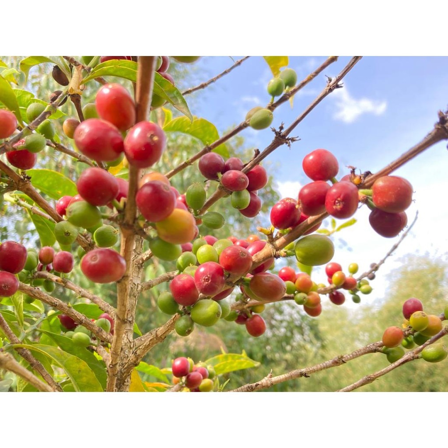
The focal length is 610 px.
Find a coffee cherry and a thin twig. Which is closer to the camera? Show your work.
Coffee cherry: pixel (99, 140), depth ≈ 17.7 cm
Thin twig: pixel (215, 77), depth ≈ 31.4 cm
Depths: 17.7 < 31.4
Closer: coffee cherry
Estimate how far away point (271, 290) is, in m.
0.23
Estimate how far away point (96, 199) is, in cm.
18.4
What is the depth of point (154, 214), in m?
0.18
